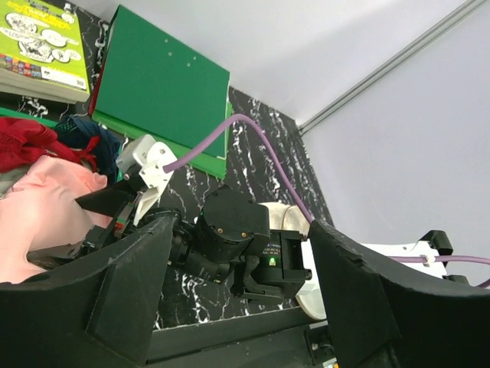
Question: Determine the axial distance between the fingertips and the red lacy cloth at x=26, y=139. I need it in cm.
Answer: about 18.8 centimeters

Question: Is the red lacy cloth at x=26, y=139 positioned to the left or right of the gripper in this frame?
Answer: left

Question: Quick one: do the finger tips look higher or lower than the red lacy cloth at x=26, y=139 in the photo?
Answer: lower

